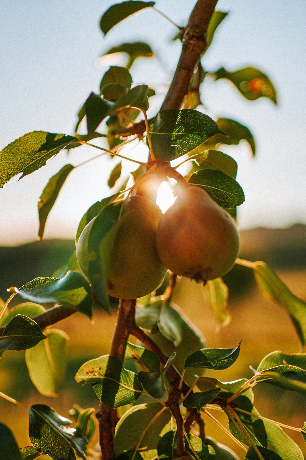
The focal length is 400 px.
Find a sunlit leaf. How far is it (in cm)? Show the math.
Location: (60, 291)
Opposite edges: (14, 288), (92, 295)
Apparent span = sqrt((92 - 14)^2 + (295 - 288)^2) = 78 px
True span: about 6.0 cm
Distance from the camera = focal length * true span / apparent span = 400 * 6.0 / 78 = 30.8 cm
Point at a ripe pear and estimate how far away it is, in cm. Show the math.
Location: (131, 251)
Opposite edges: (122, 298), (140, 197)
Apparent span = sqrt((140 - 122)^2 + (298 - 197)^2) = 103 px
True span: about 8.2 cm
Distance from the camera = focal length * true span / apparent span = 400 * 8.2 / 103 = 31.8 cm
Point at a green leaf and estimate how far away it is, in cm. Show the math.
Location: (102, 250)
Opposite edges: (103, 307), (108, 204)
Apparent span = sqrt((108 - 103)^2 + (307 - 204)^2) = 103 px
True span: about 7.2 cm
Distance from the camera = focal length * true span / apparent span = 400 * 7.2 / 103 = 28.0 cm
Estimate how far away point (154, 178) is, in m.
0.378
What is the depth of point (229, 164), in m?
0.391
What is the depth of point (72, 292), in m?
0.303
